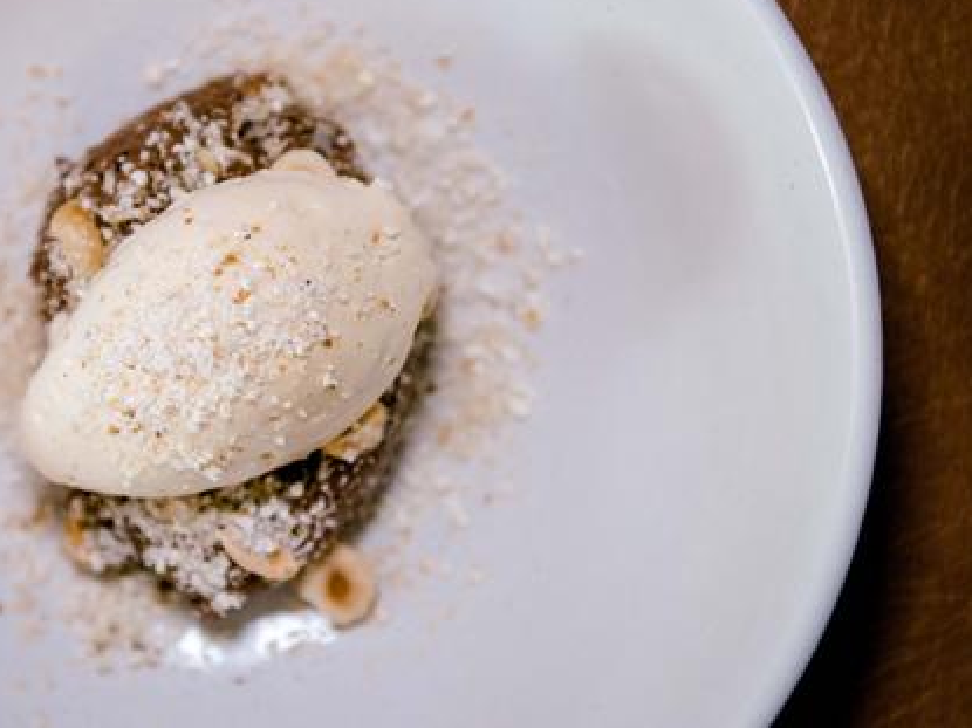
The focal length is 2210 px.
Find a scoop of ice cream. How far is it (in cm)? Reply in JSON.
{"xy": [233, 335], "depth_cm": 36.4}
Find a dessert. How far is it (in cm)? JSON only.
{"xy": [228, 347], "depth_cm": 36.4}
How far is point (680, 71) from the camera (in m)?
0.375
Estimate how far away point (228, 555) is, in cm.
38.7
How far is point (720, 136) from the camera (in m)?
0.374
